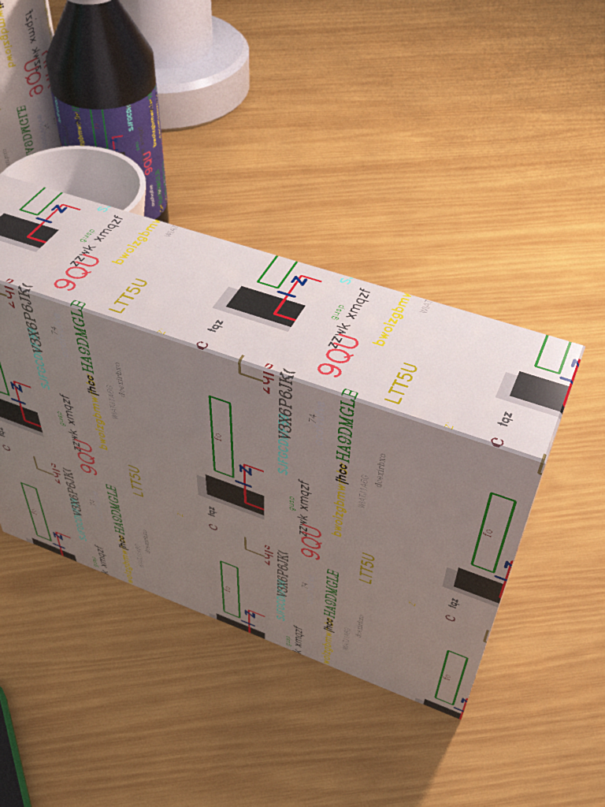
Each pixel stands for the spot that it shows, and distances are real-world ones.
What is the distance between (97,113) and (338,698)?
0.331m

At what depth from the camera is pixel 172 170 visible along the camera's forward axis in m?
0.643

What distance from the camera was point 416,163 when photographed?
65.6 centimetres

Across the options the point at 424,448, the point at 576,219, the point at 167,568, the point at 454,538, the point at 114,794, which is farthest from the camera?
the point at 576,219

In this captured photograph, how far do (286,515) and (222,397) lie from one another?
0.178 ft

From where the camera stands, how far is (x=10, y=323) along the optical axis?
322 millimetres

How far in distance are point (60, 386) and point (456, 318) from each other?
0.141 meters

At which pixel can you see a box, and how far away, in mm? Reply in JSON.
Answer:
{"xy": [269, 438], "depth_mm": 306}

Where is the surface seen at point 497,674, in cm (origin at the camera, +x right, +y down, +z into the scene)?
(8.1, 11.3, 39.3)

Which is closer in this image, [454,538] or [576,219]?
[454,538]

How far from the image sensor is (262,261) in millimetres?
319

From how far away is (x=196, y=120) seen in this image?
675 millimetres

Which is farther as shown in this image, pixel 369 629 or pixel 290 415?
pixel 369 629

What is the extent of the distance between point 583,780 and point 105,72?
0.408 metres

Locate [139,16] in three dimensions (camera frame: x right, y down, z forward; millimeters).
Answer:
(-111, -262, 641)

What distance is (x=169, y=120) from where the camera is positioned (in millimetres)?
668

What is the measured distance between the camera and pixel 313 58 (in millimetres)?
758

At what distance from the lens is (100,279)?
0.311 metres
